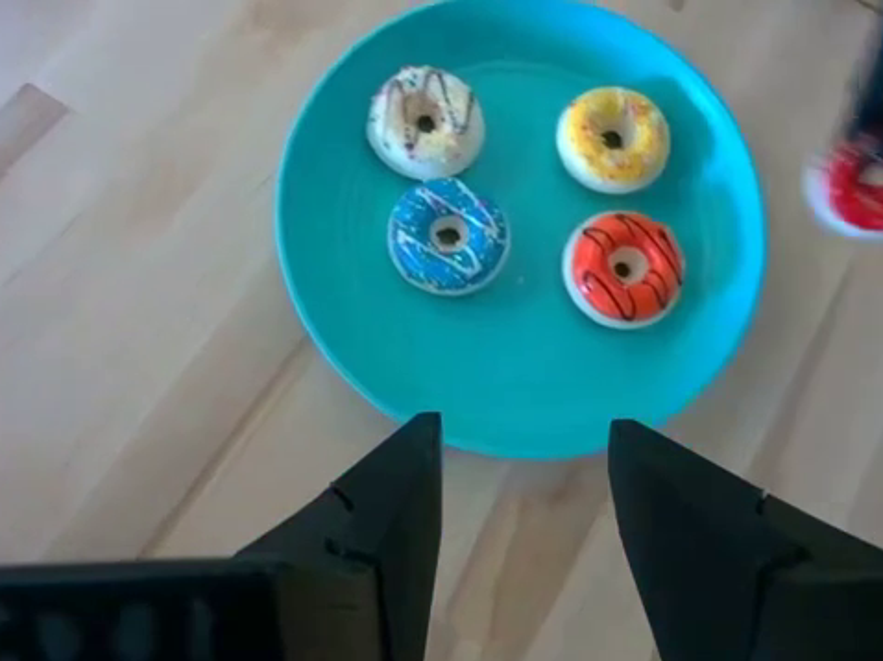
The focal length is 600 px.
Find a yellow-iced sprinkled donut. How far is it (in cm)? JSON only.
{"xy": [612, 128], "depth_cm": 26.1}
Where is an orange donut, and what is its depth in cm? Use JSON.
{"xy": [625, 255], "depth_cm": 24.7}
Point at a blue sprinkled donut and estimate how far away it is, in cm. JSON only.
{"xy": [447, 228], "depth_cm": 24.7}
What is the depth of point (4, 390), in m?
0.233
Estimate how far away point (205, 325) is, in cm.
24.4
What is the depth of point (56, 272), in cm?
24.3
